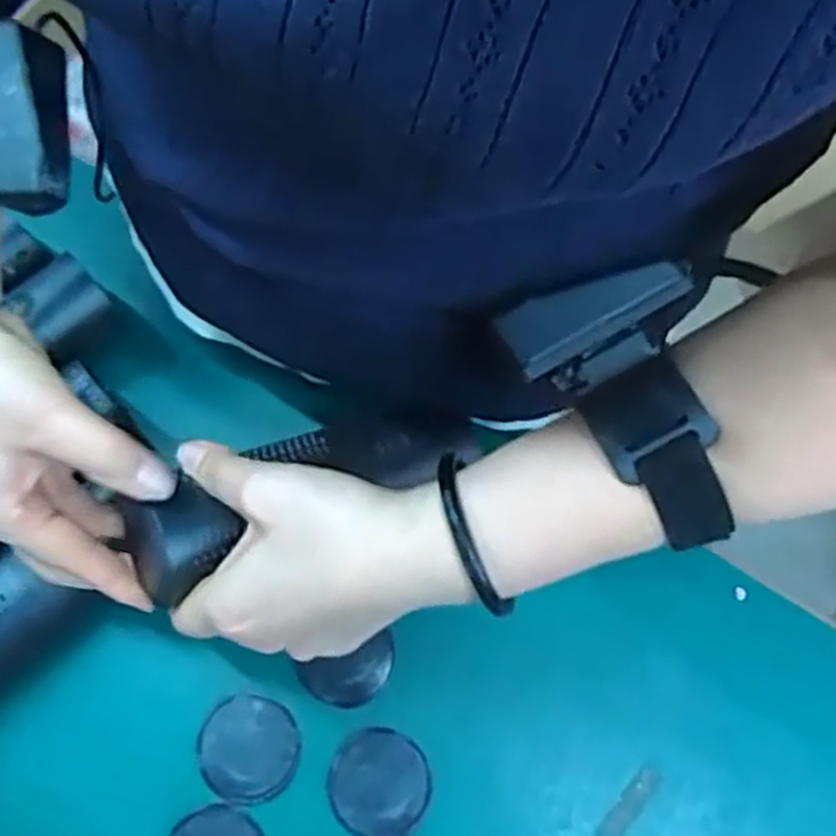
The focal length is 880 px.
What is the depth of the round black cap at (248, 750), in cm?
43.9
